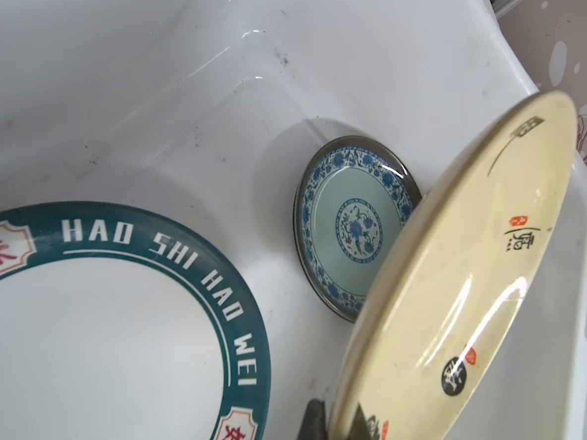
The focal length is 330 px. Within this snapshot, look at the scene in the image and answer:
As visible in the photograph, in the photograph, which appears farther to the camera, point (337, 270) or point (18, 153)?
point (337, 270)

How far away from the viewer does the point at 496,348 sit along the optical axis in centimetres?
16.7

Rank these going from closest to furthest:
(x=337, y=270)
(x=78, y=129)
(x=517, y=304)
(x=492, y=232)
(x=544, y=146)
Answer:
(x=544, y=146) → (x=492, y=232) → (x=517, y=304) → (x=78, y=129) → (x=337, y=270)

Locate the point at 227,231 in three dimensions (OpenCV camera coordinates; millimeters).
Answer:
(-46, 7, 249)

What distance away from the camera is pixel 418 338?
0.137m

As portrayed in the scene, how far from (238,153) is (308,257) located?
9.2 centimetres

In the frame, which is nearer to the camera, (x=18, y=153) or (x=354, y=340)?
(x=354, y=340)

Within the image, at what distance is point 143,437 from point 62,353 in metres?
0.058

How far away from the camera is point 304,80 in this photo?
0.998 feet

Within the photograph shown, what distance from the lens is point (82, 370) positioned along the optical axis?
0.590 ft

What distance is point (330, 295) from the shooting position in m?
0.256

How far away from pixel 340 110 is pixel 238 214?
0.136m

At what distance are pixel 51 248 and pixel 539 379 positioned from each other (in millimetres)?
274

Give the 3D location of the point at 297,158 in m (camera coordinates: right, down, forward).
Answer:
(0.005, -0.050, 0.289)

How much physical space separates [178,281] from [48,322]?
0.197ft

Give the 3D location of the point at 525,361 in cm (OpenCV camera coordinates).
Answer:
(14.7, 8.3, 19.4)

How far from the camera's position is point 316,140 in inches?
11.88

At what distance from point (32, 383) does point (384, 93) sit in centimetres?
28.5

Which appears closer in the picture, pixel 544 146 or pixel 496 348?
pixel 544 146

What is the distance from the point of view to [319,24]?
268 millimetres

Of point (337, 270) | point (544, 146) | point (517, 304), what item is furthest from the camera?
point (337, 270)

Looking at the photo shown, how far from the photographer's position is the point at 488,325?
0.164 meters

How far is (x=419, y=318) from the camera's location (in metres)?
0.132
